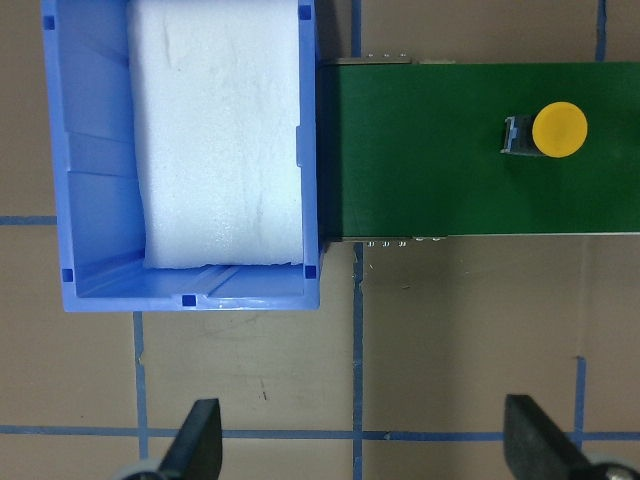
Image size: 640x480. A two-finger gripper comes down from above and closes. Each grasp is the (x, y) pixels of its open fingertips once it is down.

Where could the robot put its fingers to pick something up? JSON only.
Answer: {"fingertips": [[532, 97], [556, 172]]}

